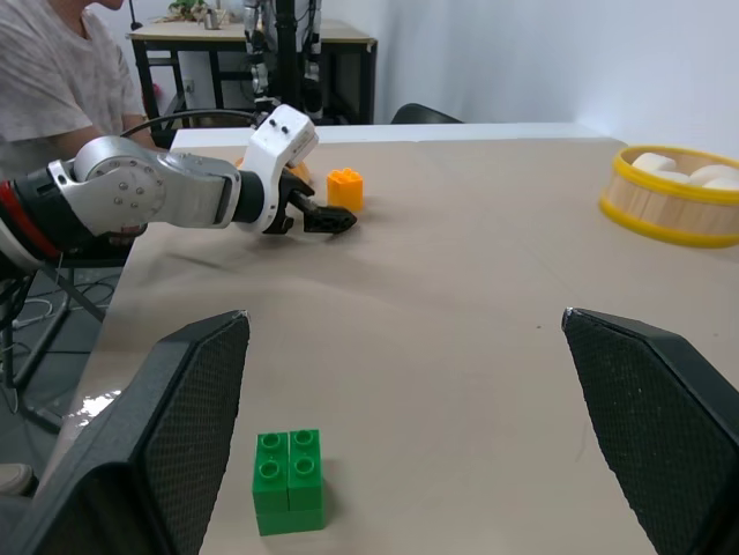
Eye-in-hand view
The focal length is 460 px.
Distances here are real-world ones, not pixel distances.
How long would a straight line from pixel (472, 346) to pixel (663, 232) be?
Roughly 12.3 in in a straight line.

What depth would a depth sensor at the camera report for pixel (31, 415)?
The camera is 44.9 in from pixel (31, 415).

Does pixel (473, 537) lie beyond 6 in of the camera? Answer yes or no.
yes

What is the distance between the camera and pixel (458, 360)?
About 12.5 in from the camera.

